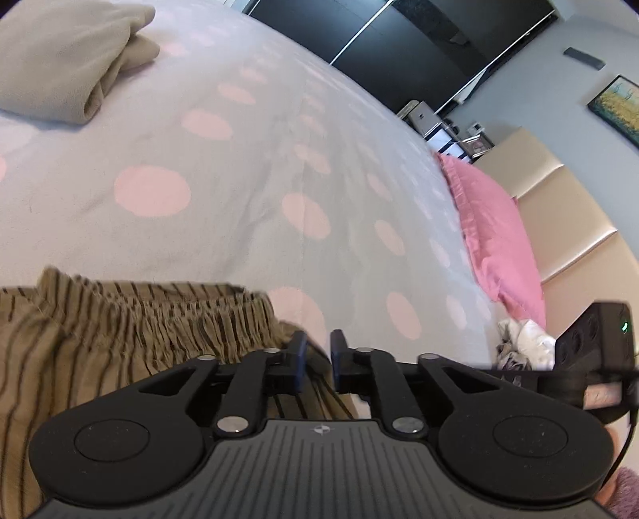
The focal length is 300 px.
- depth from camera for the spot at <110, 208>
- ~202 millimeters.
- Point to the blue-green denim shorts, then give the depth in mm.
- I can't tell, because I don't see any blue-green denim shorts.
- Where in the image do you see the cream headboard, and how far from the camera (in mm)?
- <567, 224>, 936 millimeters
